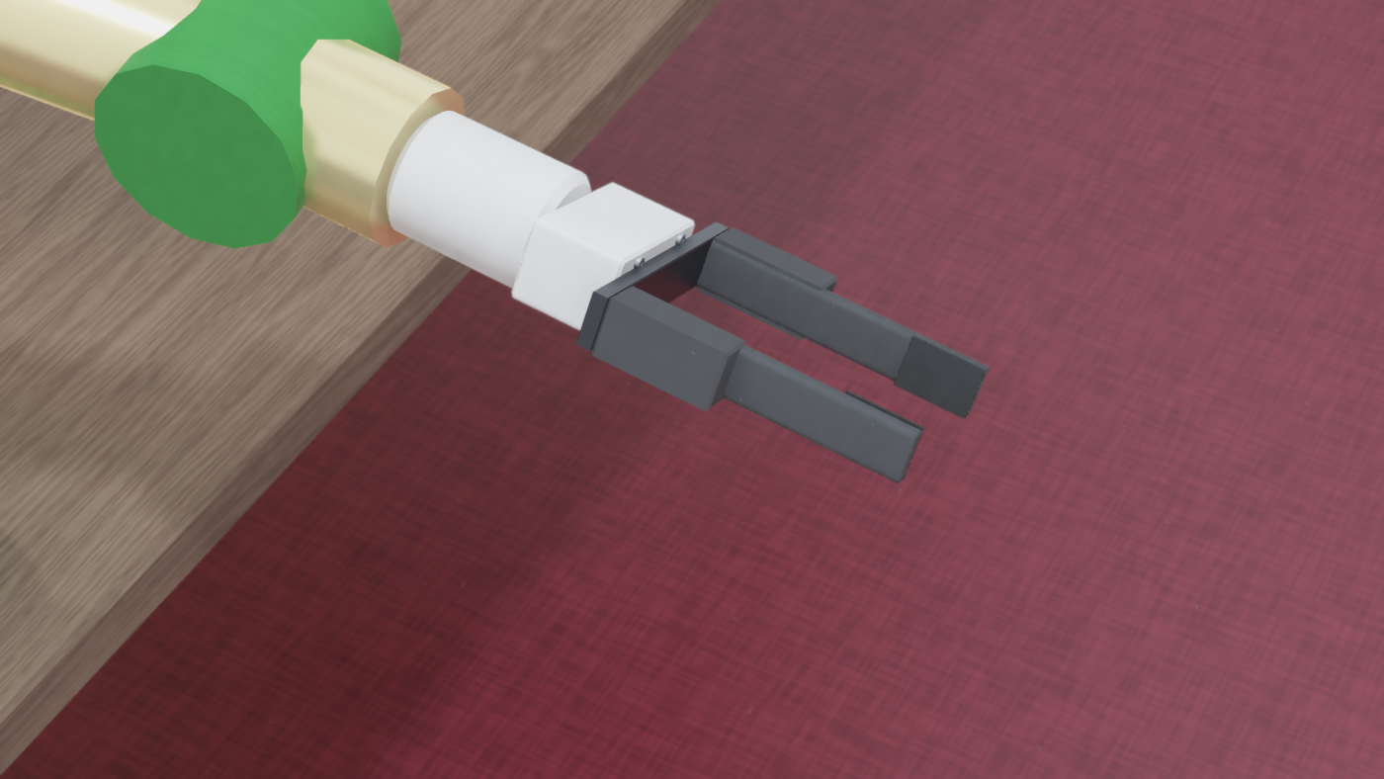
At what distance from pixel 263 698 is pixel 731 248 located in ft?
3.686

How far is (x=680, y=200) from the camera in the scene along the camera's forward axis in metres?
2.274

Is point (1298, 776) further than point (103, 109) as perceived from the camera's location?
Yes

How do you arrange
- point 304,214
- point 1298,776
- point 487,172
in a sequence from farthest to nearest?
point 1298,776 > point 304,214 > point 487,172

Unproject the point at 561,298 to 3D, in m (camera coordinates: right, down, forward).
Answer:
(-0.043, -0.030, 0.786)

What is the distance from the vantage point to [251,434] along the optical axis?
1.117m

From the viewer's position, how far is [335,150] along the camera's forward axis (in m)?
0.806

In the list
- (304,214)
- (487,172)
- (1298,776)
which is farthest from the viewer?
(1298,776)

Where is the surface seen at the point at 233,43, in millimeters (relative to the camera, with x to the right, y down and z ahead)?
(-153, -115, 803)

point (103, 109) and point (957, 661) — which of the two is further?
point (957, 661)

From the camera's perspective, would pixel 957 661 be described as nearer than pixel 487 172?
No

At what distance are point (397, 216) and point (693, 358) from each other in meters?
0.128

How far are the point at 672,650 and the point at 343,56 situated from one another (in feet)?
3.678

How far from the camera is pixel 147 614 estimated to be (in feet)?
3.529

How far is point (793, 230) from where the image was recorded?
2.242 metres

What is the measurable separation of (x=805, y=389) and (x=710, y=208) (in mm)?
1525

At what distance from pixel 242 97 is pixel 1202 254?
5.084 feet

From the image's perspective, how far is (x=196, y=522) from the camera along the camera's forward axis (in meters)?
1.085

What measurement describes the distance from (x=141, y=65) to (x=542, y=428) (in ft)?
4.179

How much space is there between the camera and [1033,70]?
94.91 inches

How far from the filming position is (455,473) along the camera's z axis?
2.027 m

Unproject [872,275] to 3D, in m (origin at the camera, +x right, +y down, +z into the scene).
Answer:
(0.164, -0.104, 2.197)

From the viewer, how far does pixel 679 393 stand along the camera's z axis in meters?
0.756
